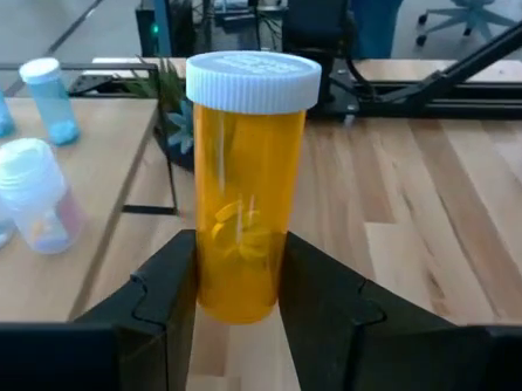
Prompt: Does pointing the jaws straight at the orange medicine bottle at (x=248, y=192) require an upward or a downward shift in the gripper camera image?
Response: up

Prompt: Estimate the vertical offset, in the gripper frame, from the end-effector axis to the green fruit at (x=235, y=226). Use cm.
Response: I don't see a green fruit.

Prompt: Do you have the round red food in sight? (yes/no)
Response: no

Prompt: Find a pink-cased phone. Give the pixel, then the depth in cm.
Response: I can't spot any pink-cased phone.

